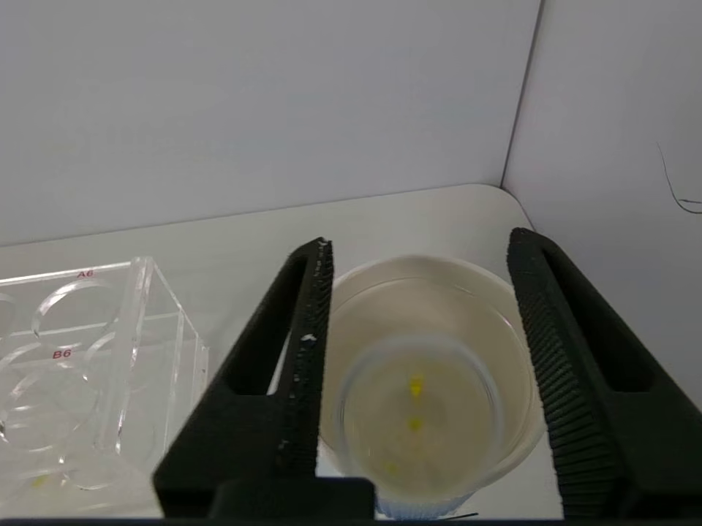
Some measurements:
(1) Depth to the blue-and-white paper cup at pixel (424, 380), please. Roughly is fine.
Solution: 14 cm
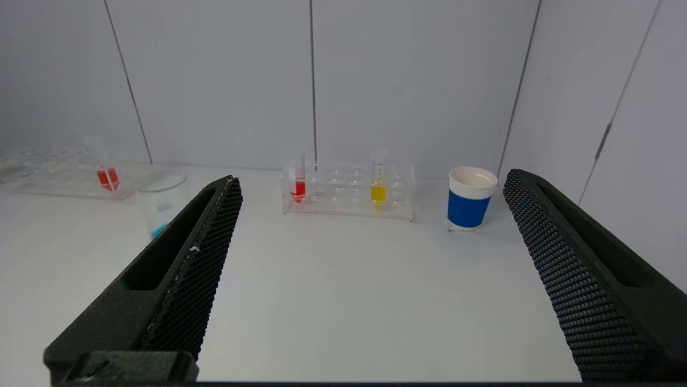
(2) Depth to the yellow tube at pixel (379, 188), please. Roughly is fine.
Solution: 61 cm
